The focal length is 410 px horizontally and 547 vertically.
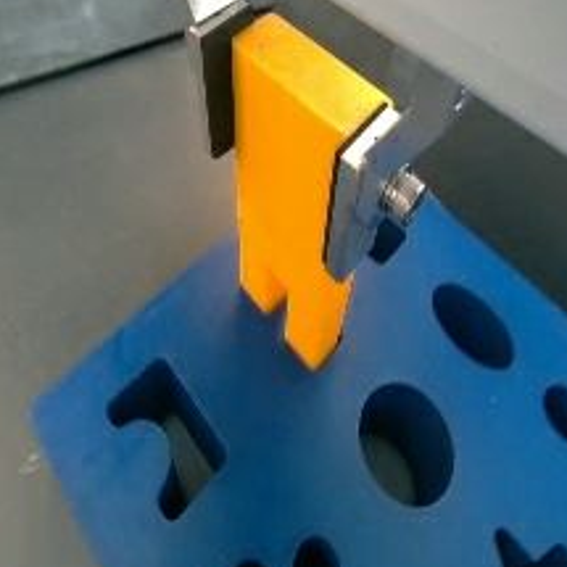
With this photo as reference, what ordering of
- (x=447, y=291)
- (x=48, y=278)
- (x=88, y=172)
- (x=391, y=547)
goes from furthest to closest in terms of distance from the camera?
(x=88, y=172) > (x=48, y=278) > (x=447, y=291) > (x=391, y=547)

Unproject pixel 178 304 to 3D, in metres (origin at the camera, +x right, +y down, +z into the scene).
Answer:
(-0.054, 0.008, 0.207)

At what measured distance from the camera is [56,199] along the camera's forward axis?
29.3 centimetres

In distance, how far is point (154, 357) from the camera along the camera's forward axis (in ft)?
0.633

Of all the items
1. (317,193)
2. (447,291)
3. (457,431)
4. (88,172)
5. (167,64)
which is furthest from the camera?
(167,64)

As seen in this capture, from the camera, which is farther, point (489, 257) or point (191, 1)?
point (489, 257)

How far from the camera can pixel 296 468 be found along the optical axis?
0.178 metres

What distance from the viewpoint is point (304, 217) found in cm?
14.7

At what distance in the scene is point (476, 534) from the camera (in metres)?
0.174

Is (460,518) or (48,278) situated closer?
(460,518)

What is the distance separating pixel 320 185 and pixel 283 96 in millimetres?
24

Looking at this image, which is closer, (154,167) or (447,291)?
(447,291)

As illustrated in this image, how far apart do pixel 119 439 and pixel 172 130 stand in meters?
0.221

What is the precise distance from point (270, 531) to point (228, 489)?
2.1cm

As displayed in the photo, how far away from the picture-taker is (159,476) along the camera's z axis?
170mm

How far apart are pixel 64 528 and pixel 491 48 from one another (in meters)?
0.230

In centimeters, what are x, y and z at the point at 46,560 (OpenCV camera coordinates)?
(-11.4, 10.0, 19.4)

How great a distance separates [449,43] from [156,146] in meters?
0.294

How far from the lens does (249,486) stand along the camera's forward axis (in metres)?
0.172

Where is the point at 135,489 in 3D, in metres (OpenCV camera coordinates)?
(-0.060, 0.063, 0.166)

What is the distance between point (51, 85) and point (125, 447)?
28.7cm

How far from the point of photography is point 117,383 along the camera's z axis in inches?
7.30

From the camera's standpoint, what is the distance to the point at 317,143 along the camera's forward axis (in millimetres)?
125
